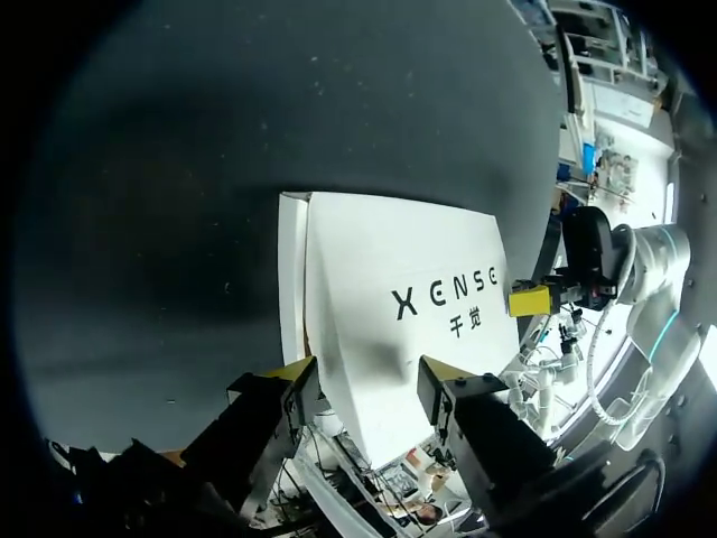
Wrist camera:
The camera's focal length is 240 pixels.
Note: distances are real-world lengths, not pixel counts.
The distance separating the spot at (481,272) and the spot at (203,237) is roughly eight inches.
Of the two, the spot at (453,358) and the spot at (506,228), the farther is the spot at (506,228).
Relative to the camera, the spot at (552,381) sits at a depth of thirty-eight inches.
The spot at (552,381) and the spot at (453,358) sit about fifty-five inches from each other.
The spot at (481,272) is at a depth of seven inches.
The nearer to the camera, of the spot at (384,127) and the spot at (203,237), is the spot at (203,237).
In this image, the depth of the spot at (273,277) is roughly six inches.
